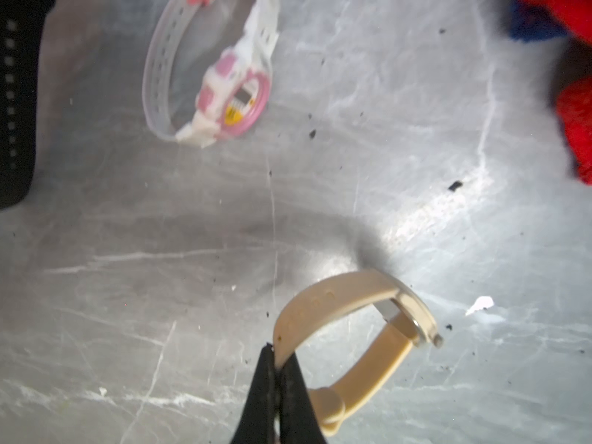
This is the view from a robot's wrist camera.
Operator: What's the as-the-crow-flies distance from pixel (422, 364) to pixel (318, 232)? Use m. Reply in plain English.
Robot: Pixel (422, 364) and pixel (318, 232) sit about 0.092 m from each other.
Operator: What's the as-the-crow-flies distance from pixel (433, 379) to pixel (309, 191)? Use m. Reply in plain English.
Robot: Pixel (433, 379) and pixel (309, 191) sit about 0.122 m from each other.
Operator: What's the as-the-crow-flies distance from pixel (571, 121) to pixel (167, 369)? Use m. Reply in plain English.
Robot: Pixel (571, 121) and pixel (167, 369) sit about 0.240 m from each other.
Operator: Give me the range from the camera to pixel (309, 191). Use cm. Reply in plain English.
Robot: The depth of pixel (309, 191) is 12.1 cm.
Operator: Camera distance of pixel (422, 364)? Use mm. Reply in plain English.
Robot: In this image, the depth of pixel (422, 364) is roughly 144 mm.
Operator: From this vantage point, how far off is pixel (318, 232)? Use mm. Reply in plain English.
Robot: Measured from the camera, pixel (318, 232) is 127 mm away.
